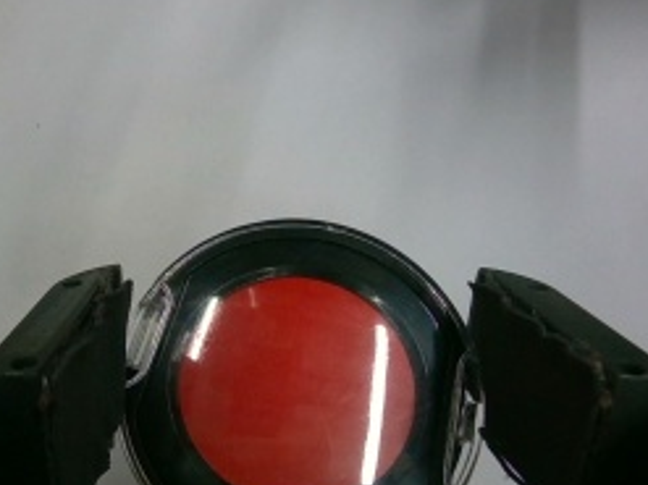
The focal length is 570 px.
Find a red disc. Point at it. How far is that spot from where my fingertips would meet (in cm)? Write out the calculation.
Where the fingertips would meet: pixel (295, 321), depth: about 11.2 cm
Red disc: pixel (295, 373), depth: about 8.2 cm
Ahead = object depth - fingertip depth = 8.2 - 11.2 = -3.0 cm
Right of the fingertips: about -0.3 cm
Down from the fingertips: about 0.6 cm
Total distance = sqrt(ahead^2 + right^2 + down^2) = sqrt((-3.0)^2 + (-0.3)^2 + 0.6^2) = 3.1 cm
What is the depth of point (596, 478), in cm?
6.6
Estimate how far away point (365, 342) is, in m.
0.084
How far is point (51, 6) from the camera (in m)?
0.239
